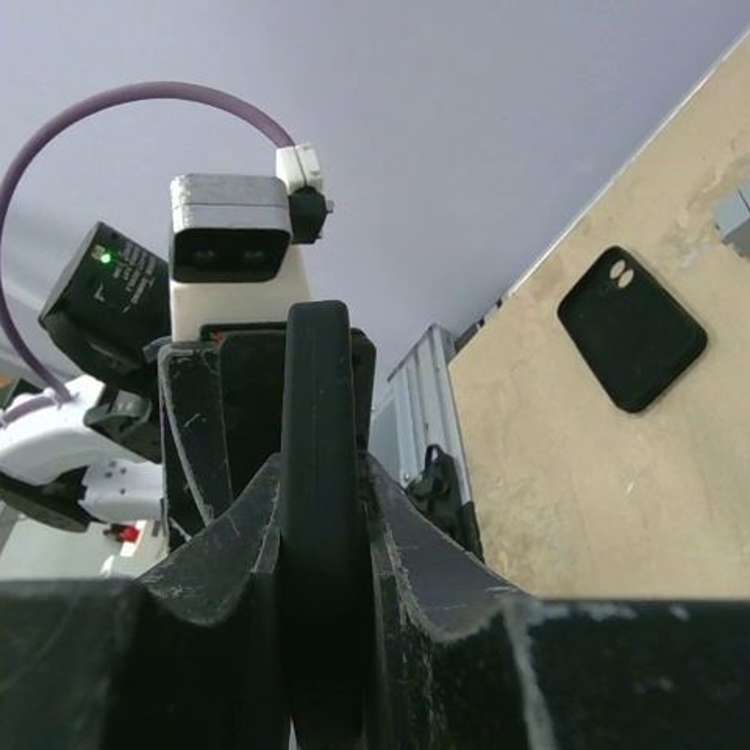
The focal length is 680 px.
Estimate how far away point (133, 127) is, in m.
0.70
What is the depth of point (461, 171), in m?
0.67
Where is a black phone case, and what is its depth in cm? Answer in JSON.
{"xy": [639, 339], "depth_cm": 48.5}
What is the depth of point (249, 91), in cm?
65.0
